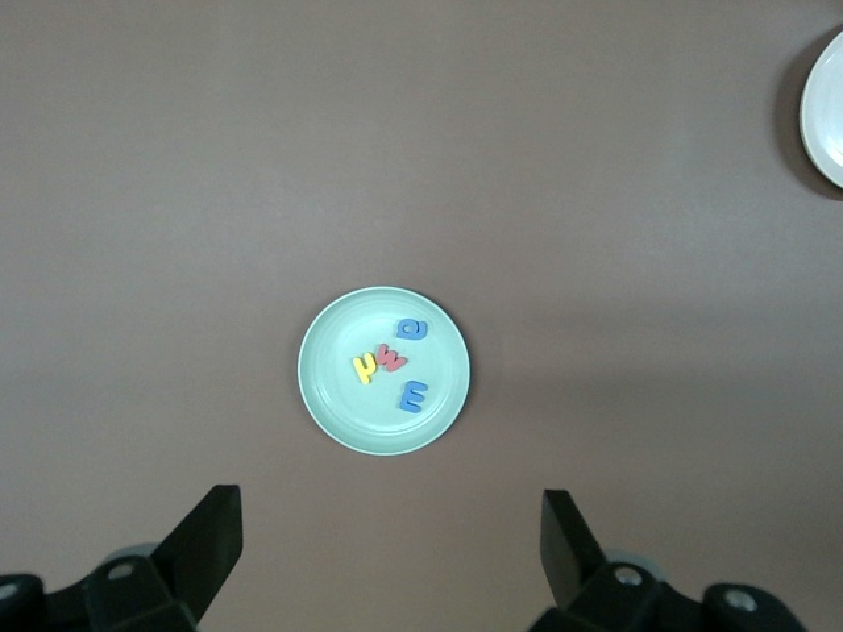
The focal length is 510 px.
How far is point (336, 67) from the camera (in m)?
0.580
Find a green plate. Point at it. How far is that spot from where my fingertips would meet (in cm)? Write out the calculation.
Where the fingertips would meet: pixel (393, 514), depth ~ 16.4 cm
Green plate: pixel (373, 418), depth ~ 61.8 cm
Forward = object depth - fingertip depth = 61.8 - 16.4 = 45.4 cm
Right of the fingertips ~ -5.3 cm
Down from the fingertips ~ 5.4 cm
Straight-line distance = sqrt(forward**2 + right**2 + down**2) = sqrt(45.4**2 + (-5.3)**2 + 5.4**2) = 46.0 cm
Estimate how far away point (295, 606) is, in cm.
65.6
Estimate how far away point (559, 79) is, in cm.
57.6
